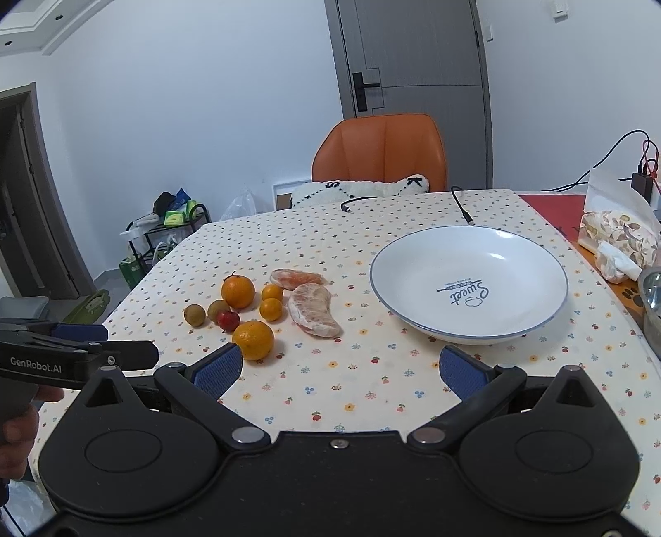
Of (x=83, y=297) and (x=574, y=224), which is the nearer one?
(x=574, y=224)

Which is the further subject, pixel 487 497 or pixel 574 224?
pixel 574 224

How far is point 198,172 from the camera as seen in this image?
5.902 ft

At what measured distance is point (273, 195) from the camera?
6.125ft

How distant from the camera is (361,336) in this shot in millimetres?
287

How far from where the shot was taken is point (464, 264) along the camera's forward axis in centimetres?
35.0

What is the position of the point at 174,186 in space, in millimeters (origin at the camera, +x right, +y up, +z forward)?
(-1142, 592, 1849)

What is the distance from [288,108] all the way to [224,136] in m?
0.437

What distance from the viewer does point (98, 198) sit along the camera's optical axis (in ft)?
6.206

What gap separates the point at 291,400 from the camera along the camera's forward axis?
23.2 centimetres

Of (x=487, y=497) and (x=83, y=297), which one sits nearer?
(x=487, y=497)

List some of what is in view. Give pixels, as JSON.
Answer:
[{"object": "empty white plate", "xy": [412, 319]}]

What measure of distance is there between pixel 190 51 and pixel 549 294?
2.137 meters

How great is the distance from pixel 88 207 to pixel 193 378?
2845 millimetres

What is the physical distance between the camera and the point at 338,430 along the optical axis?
0.203m

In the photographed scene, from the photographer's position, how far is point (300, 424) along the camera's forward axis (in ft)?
0.691

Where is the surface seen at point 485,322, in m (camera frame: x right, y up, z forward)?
(0.137, -0.047, 0.265)

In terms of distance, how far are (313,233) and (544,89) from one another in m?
1.191
